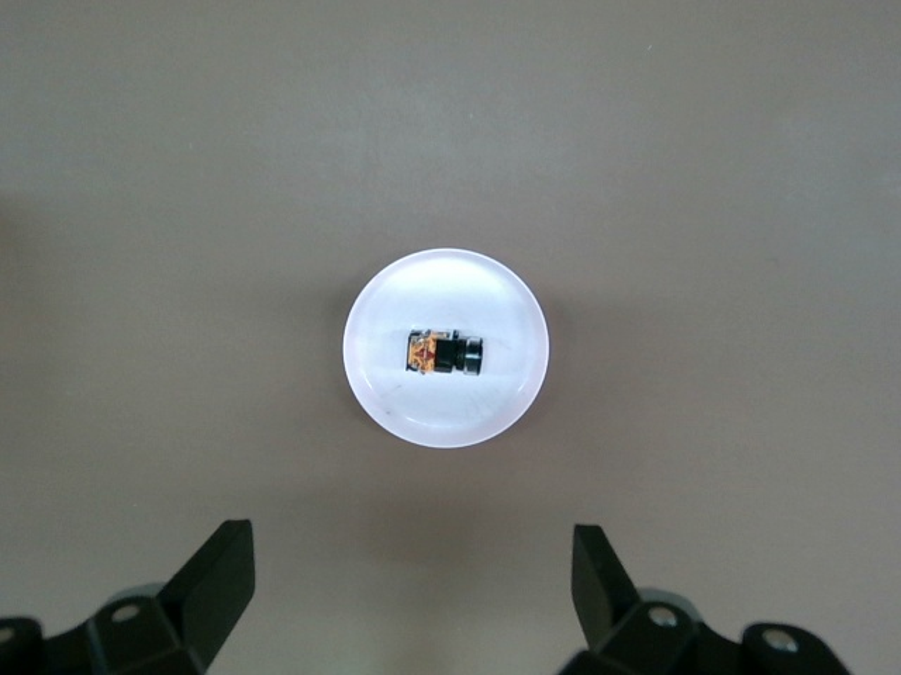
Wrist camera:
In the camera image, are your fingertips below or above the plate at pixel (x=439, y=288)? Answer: Below.
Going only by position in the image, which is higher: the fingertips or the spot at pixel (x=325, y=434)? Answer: The spot at pixel (x=325, y=434).
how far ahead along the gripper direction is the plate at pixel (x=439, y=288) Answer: Approx. 34 centimeters.
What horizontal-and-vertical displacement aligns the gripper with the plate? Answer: Right: 0 centimeters and up: 7 centimeters.
